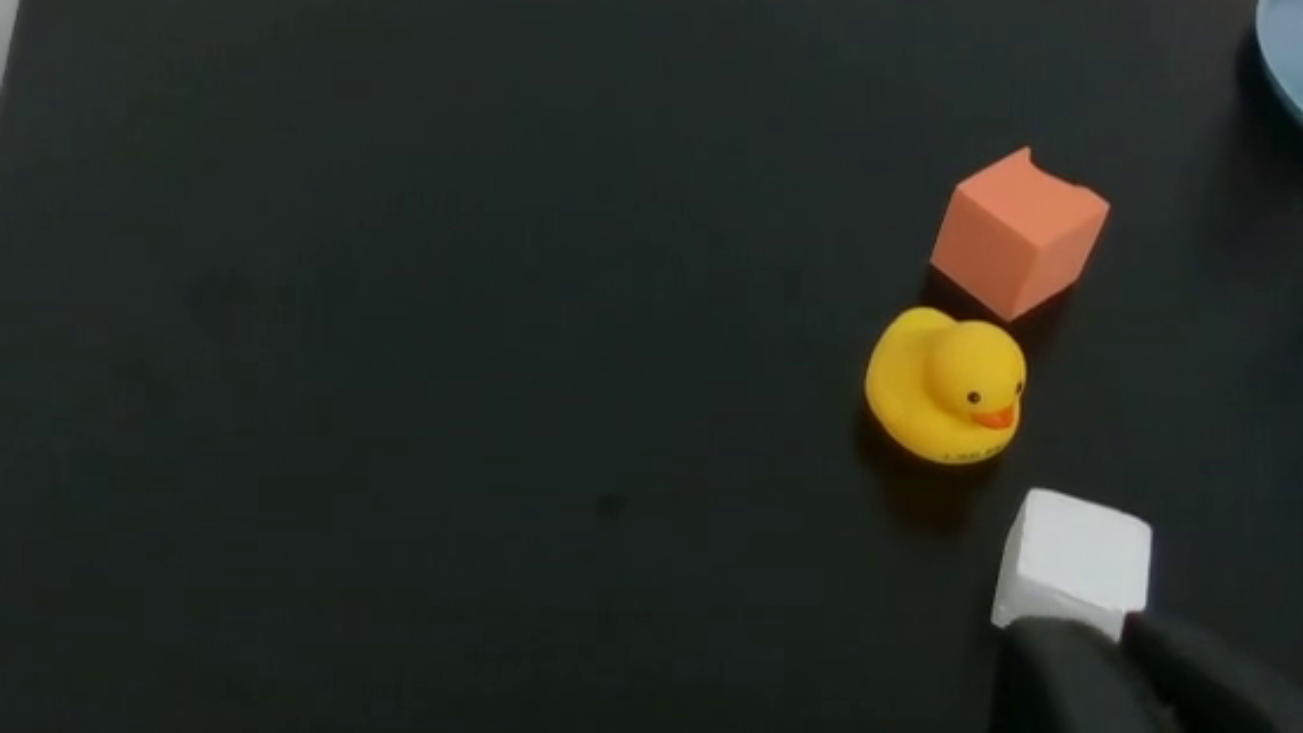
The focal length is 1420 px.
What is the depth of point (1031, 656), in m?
0.11
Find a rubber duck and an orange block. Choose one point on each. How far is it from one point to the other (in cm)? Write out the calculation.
Rubber duck: at (942, 377), depth ~ 46.2 cm
Orange block: at (1020, 231), depth ~ 50.4 cm
Offset across the image ~ 6.3 cm
Depth offset = 50.4 - 46.2 = 4.2 cm
Distance = sqrt(offset across the image**2 + depth offset**2) = sqrt(6.3**2 + 4.2**2) = 7.6 cm
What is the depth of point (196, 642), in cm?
41.2
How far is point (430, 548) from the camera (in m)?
0.44
